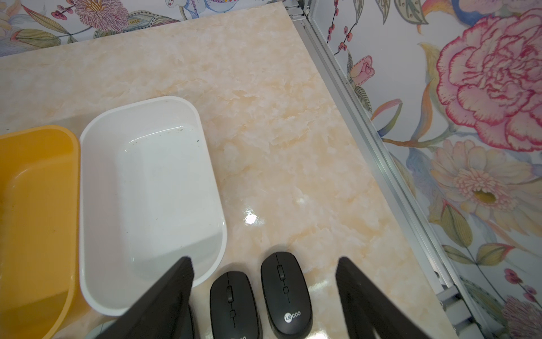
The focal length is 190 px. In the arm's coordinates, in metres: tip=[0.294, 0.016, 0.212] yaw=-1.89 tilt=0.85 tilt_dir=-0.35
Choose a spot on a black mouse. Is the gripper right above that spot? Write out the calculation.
Black mouse: at (288, 305)
Going straight down, the gripper lands at: (260, 255)
Offset right in the image ≈ 0.037 m
Offset up in the image ≈ -0.052 m
Image right, in the arm's axes = (cos(yaw), sin(yaw)) = (cos(-1.89), sin(-1.89)) = (-0.314, -0.949)
Image up, in the arm's axes = (-sin(yaw), cos(yaw)) = (0.949, -0.314)
Move = offset right · image right + offset up · image up = 0.037 · (-0.314, -0.949) + (-0.052) · (0.949, -0.314) = (-0.061, -0.019) m
New position = tip + move = (0.294, 0.016) + (-0.061, -0.019) = (0.233, -0.003) m
Length of the move = √((-0.061)² + (-0.019)²) = 0.064 m
Lined up (within 0.02 m)? 0.064 ≥ 0.02, so no
